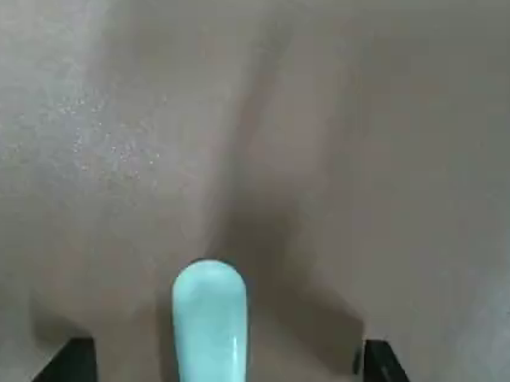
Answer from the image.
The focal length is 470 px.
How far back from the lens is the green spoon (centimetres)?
13.8
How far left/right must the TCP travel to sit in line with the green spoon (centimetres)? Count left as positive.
0.5
